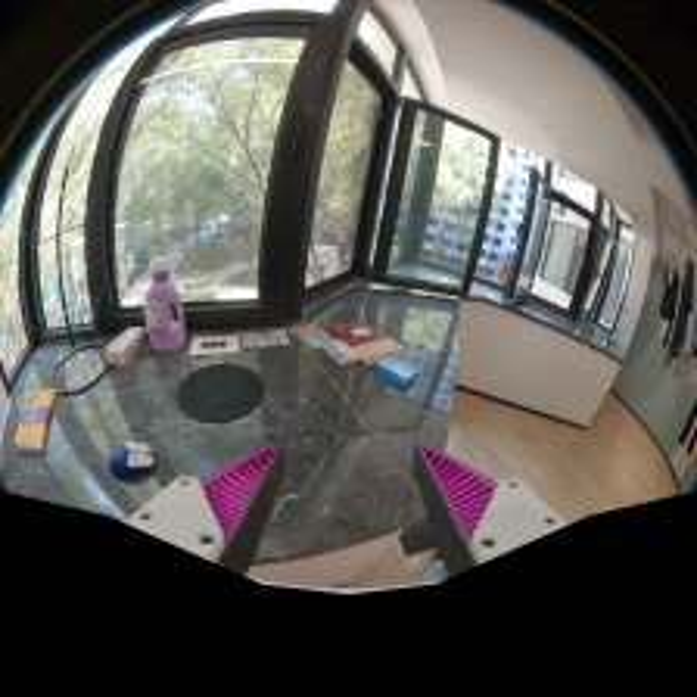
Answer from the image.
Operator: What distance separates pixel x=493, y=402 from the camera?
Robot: 214.0 cm
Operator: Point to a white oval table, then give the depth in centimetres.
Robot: no white oval table in view
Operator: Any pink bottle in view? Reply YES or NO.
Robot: YES
